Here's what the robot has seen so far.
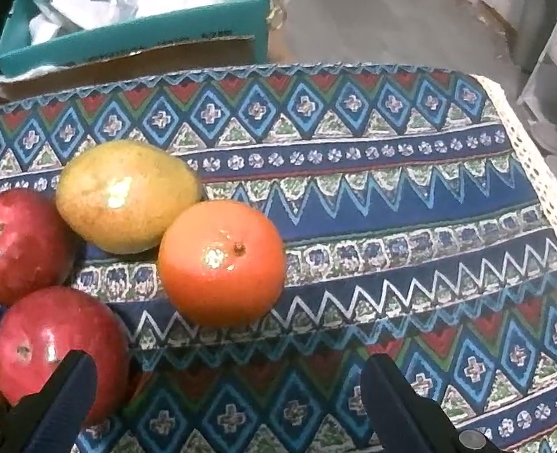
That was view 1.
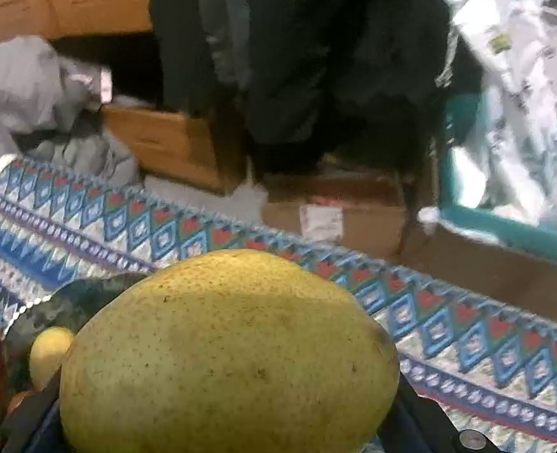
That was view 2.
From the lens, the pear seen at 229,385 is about 7.1 cm away.
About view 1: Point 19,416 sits 6.7 cm from the camera.
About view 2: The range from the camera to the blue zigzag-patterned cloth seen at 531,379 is 27.2 cm.
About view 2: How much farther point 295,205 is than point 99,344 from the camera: 65.8 cm.
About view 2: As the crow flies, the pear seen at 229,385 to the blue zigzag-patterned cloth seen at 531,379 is 32.4 cm.
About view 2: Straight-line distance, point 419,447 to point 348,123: 61.6 cm.
